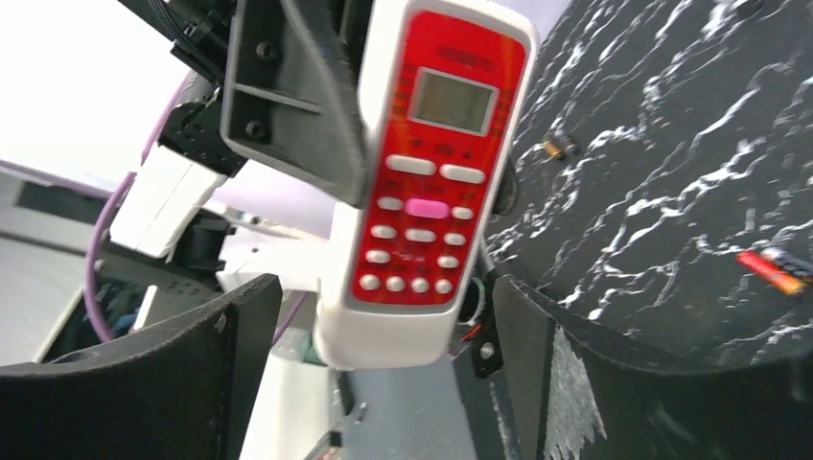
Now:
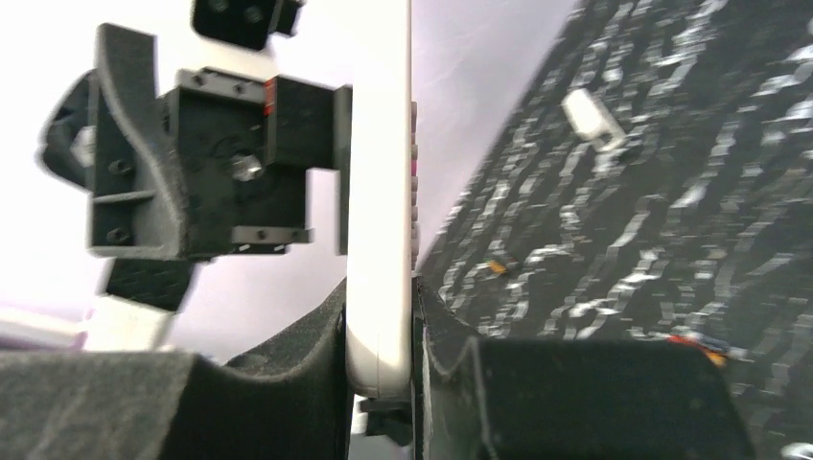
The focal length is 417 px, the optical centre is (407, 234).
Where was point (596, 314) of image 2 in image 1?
[660, 215]
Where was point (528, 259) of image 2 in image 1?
[594, 142]
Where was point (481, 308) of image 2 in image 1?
[530, 194]
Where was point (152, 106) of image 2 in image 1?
moved
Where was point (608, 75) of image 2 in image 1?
out of view
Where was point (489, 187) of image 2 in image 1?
[562, 51]
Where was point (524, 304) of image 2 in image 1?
[573, 194]
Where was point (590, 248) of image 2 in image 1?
[672, 134]
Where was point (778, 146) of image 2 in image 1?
out of view
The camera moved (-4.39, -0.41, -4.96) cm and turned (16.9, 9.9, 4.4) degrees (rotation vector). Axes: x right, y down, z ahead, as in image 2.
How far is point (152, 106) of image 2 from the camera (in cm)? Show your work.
Match in image 1: it moved, so can't triangulate
Depth by eye: about 17.9 cm
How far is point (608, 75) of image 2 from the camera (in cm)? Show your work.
Match in image 1: out of view, so can't triangulate
Depth by eye: about 58.0 cm
